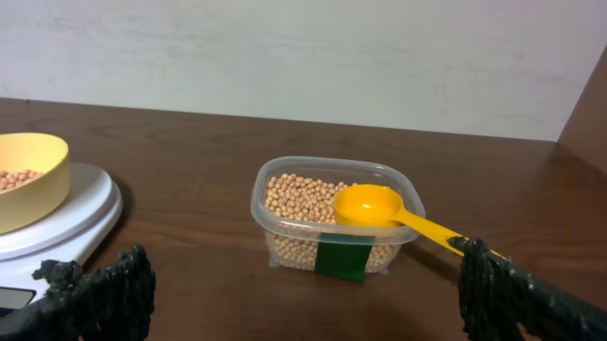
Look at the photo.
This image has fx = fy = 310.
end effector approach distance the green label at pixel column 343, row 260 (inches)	5.9
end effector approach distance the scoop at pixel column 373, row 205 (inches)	7.9
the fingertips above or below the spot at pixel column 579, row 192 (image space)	below
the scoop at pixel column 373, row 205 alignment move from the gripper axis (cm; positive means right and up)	+7.3, -9.4
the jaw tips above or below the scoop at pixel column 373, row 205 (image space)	below
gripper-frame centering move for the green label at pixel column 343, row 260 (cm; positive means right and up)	+3.9, -12.2
